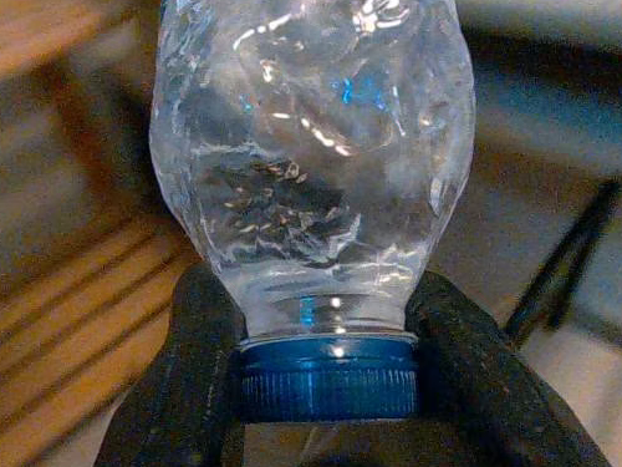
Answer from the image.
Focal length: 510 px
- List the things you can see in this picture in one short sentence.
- I can see a clear, crumpled plastic bottle with a blue cap, two dark gripper fingers, and a blurry background with wooden slats.
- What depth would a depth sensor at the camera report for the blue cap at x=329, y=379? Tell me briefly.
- The range from the camera to the blue cap at x=329, y=379 is 2.7 inches.
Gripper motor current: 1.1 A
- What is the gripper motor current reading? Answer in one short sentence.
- The gripper motor current is 1.1 A.
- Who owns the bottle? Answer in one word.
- Unknown
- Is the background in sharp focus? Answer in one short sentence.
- No, the background is blurry and grainy.
